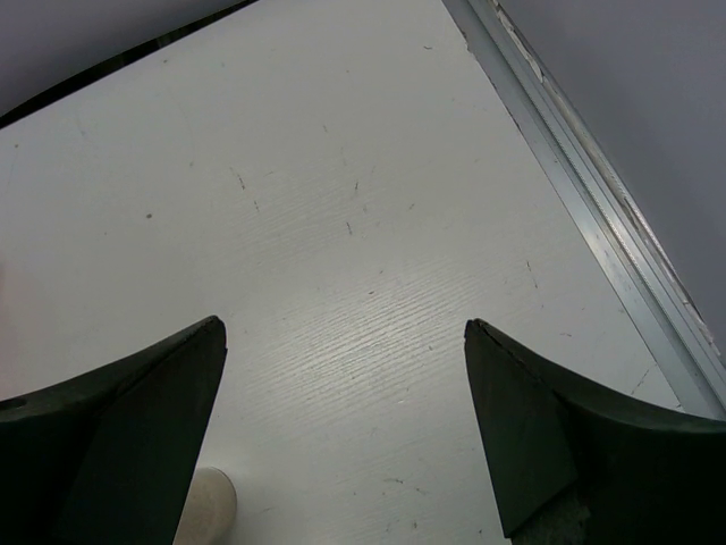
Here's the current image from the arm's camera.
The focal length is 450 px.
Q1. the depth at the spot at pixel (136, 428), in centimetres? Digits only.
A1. 9.0

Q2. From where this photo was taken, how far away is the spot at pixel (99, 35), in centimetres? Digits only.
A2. 54.5

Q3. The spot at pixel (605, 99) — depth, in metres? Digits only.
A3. 0.404

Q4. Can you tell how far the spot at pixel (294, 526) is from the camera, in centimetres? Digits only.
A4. 37.1

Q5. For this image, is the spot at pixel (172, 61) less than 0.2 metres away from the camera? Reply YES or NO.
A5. NO

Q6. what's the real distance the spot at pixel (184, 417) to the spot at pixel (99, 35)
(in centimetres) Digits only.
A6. 61.5

